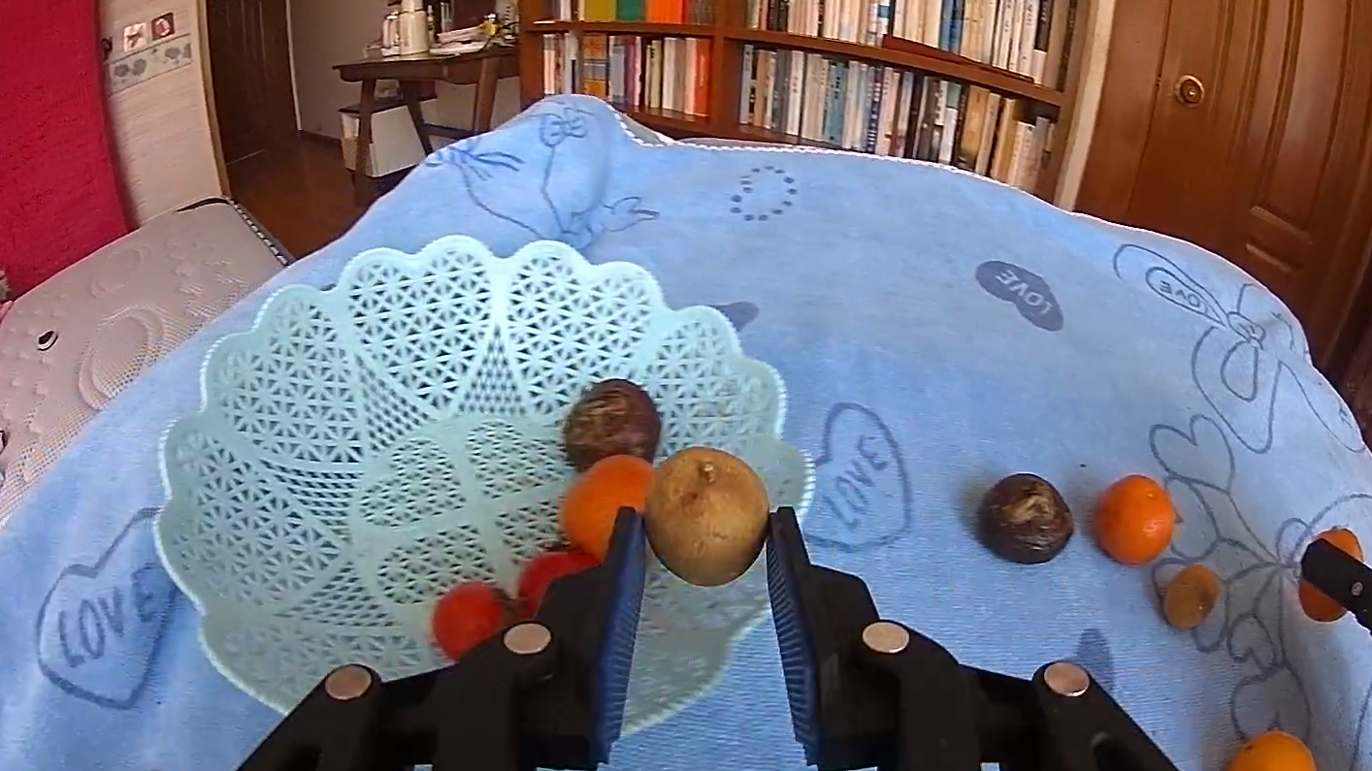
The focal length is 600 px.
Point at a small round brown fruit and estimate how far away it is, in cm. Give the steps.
Pixel: (704, 519)
Endpoints: (685, 579), (727, 453)
Size in pixels = √((727 − 685)² + (579 − 453)²) = 133 px
True size ≈ 2.7 cm
Distance from the camera = focal length × true size / size in pixels = 600 × 2.7 / 133 = 12.2 cm
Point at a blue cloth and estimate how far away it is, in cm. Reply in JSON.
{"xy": [958, 335], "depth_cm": 32.6}
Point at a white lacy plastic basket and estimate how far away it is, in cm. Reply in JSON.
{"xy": [370, 453], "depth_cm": 21.5}
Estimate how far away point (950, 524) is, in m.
0.223
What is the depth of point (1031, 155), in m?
1.004
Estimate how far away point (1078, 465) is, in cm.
24.7
